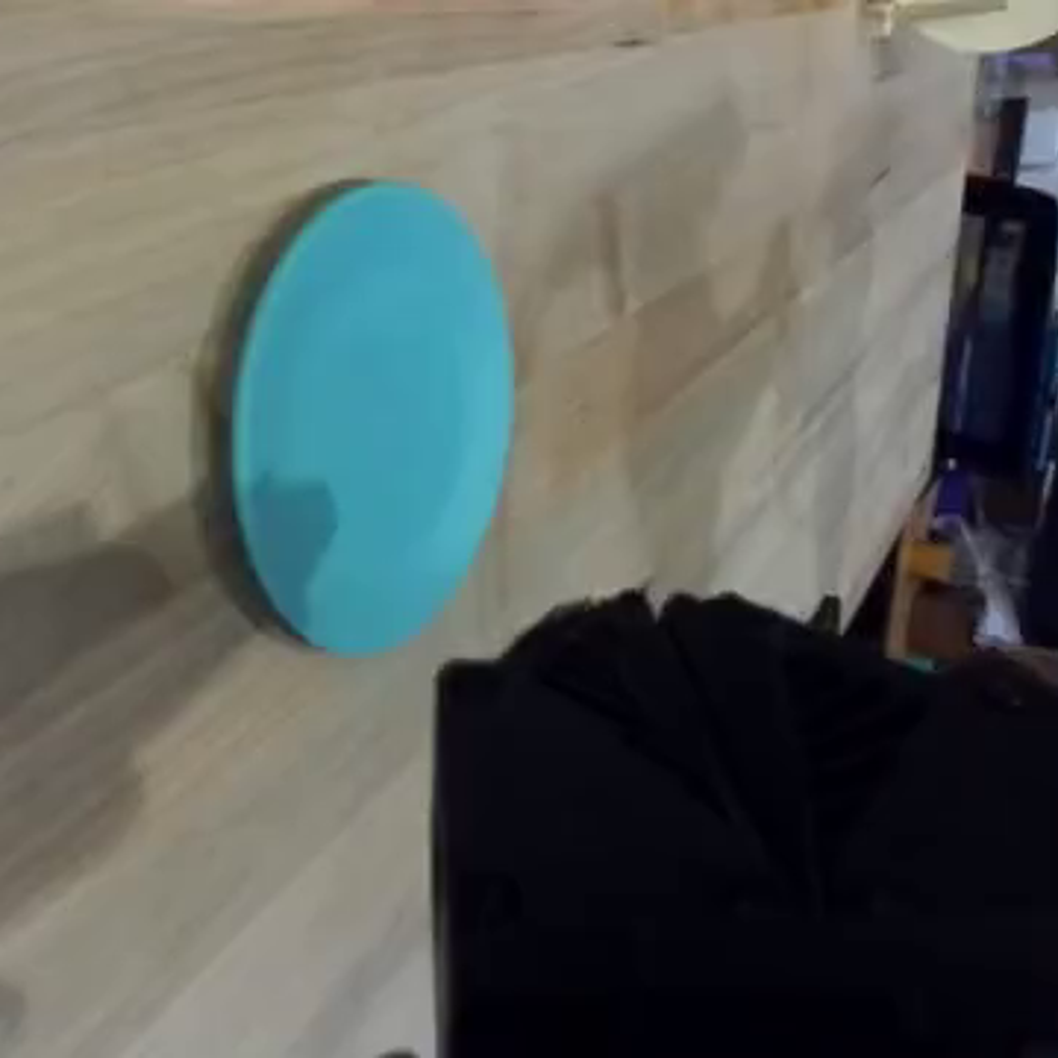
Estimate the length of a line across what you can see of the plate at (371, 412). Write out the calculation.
Actual size: about 11.3 cm
Opposite edges: (345, 657), (376, 181)
Apparent size = sqrt((376 - 345)^2 + (657 - 181)^2) = 477 px
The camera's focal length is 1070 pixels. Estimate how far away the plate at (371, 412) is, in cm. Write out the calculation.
Depth = focal length * actual size / apparent size = 1070 * 11.3 / 477 = 25.3 cm
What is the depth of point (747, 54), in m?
0.45
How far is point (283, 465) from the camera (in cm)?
23.8
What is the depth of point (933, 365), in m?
0.98
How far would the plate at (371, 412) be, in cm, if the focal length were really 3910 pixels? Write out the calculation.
Depth = focal length * actual size / apparent size = 3910 * 11.3 / 477 = 92.6 cm
